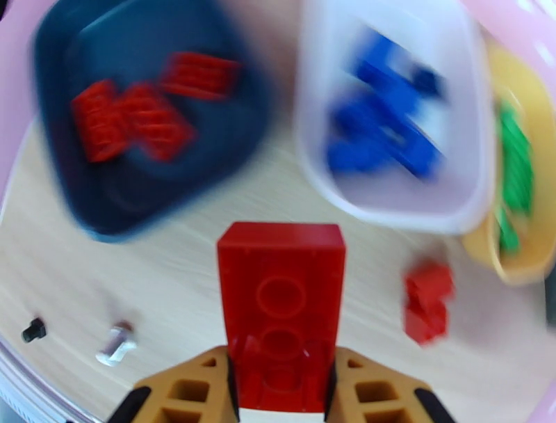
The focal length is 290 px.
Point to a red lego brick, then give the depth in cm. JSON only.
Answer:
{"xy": [281, 292], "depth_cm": 7.2}

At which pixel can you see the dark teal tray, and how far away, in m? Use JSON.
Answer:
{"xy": [65, 188], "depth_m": 0.157}

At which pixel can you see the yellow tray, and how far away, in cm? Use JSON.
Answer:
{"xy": [518, 268], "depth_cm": 21.8}

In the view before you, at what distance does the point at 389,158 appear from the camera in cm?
22.6

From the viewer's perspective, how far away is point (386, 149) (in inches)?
8.77

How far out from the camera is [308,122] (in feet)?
0.56

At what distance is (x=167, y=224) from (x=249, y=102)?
11.8cm

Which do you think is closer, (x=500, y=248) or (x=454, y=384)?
(x=500, y=248)

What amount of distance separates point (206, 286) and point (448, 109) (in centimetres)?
28.0

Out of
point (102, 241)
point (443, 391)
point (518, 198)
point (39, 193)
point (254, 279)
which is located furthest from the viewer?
point (443, 391)

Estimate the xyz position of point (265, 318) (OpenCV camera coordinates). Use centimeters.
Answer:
(-0.4, 2.7, 7.4)

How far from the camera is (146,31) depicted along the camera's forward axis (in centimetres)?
20.9

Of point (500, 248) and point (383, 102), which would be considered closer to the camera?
point (383, 102)

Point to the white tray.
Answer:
[389,208]

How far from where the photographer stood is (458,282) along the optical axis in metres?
0.27

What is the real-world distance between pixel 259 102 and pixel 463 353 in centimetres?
36.4

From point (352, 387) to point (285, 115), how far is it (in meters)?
0.21

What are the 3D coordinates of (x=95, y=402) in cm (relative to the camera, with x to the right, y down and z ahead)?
(-21.4, 21.3, 22.6)

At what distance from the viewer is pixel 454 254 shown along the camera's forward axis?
0.873 feet

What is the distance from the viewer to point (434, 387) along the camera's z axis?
27.9cm

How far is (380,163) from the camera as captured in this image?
0.733 ft
